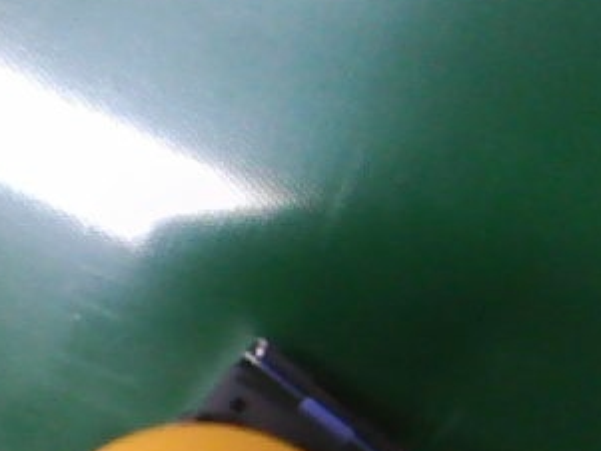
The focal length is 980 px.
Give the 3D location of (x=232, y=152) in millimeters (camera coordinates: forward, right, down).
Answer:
(164, -11, -12)

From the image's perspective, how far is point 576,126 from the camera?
6.53 inches

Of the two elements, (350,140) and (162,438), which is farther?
(350,140)

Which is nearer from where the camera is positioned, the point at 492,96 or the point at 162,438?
the point at 162,438

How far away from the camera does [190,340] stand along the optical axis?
0.163 m

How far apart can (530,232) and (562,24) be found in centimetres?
3.3

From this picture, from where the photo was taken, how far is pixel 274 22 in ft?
0.539

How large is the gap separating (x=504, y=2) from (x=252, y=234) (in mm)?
54

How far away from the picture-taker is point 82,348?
0.531 ft

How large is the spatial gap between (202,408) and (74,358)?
0.028 metres

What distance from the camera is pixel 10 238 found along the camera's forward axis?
16.2cm

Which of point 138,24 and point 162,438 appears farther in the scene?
point 138,24

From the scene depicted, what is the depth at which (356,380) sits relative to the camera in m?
0.164

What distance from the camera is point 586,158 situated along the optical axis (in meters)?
0.166

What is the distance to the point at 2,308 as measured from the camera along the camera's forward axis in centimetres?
16.2

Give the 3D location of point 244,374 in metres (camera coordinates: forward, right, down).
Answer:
(0.153, -0.009, 0.023)

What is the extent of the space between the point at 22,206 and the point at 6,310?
18mm

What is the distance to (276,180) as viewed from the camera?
16.4 centimetres

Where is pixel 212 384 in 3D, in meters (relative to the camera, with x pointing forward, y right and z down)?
(0.163, -0.015, 0.027)

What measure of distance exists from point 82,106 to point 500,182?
6.9cm
